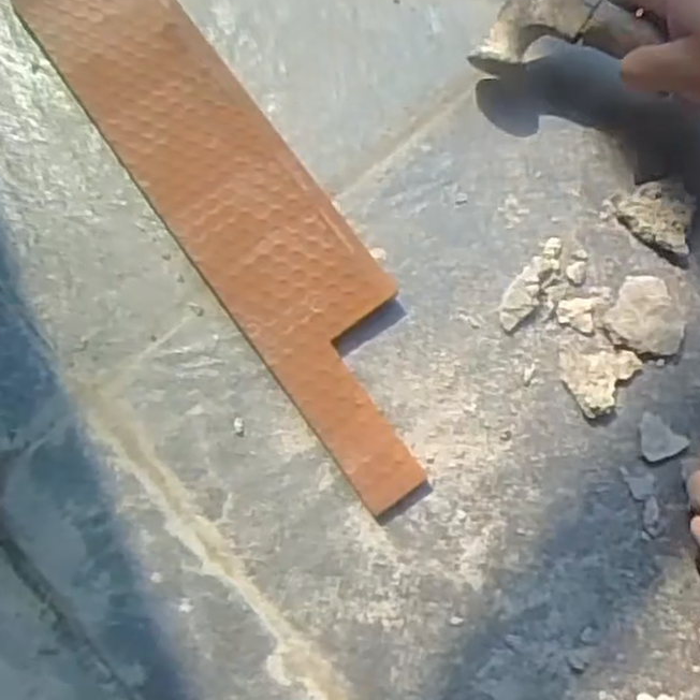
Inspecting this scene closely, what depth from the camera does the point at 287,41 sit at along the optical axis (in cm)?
51.1

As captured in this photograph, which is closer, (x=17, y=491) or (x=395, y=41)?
(x=17, y=491)

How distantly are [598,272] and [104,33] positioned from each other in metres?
0.335

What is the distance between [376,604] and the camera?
16.75 inches

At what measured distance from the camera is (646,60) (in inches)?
16.60

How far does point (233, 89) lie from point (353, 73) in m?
0.078

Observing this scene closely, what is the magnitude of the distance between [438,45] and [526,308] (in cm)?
18.6

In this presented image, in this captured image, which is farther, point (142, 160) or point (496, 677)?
point (142, 160)

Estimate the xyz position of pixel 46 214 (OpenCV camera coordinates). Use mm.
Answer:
(-181, -81, 488)

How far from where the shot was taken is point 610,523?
43.1cm

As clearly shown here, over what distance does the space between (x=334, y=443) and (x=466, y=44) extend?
270mm

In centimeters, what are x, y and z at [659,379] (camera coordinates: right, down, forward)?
(17.4, 1.7, 44.7)

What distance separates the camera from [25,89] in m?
0.512

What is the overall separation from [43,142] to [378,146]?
0.678 ft

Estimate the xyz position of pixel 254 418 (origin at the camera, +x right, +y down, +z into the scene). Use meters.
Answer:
(-0.052, 0.037, 0.452)

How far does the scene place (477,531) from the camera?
43.2 centimetres

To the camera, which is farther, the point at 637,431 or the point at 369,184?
the point at 369,184

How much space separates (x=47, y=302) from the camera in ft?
1.556

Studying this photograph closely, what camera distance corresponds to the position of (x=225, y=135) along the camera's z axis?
1.570 ft

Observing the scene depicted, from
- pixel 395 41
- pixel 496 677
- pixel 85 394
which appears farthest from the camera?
pixel 395 41

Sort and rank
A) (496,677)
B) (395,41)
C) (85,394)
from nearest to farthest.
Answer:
(496,677), (85,394), (395,41)

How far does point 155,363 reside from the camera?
463 millimetres

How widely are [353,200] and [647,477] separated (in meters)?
0.231
